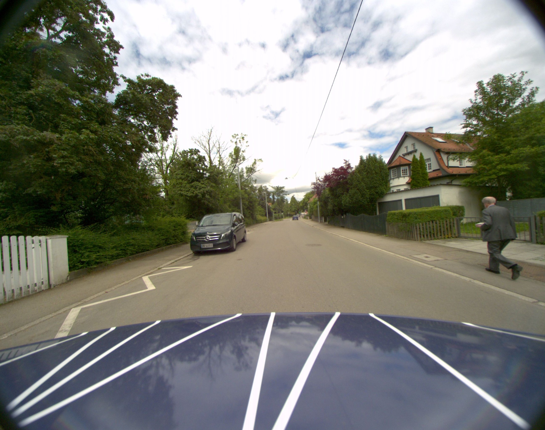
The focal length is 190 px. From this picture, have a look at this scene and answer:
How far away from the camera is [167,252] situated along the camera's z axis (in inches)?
392

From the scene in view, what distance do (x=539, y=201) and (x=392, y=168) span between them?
15372 millimetres

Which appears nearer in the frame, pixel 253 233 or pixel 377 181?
pixel 377 181

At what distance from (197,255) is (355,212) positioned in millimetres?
13958

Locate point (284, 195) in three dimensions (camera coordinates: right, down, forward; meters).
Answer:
(3.74, -7.27, 63.90)

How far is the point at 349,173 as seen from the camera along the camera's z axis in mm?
16866

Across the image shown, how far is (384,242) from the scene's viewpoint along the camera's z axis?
9420 mm

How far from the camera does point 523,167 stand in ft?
32.7

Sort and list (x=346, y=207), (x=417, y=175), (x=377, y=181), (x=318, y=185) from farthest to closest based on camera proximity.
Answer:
(x=318, y=185) → (x=417, y=175) → (x=346, y=207) → (x=377, y=181)

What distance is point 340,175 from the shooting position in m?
16.2

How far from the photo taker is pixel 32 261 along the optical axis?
4.74m

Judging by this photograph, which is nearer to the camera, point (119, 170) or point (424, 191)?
point (119, 170)

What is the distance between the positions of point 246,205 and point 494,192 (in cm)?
3039

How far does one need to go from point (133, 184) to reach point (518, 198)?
20083 millimetres

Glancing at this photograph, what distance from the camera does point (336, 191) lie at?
1739cm

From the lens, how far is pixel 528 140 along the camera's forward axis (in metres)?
10.5

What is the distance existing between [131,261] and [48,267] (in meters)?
2.80

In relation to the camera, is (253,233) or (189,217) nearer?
(253,233)

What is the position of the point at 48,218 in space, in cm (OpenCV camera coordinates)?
(-737, 5, 627)

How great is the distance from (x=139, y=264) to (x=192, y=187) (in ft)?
43.6

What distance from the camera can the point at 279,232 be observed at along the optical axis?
18025 mm

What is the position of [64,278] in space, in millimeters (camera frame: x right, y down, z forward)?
(-5797, 1694, 5298)

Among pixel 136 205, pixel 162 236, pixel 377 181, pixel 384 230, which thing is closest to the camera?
pixel 136 205
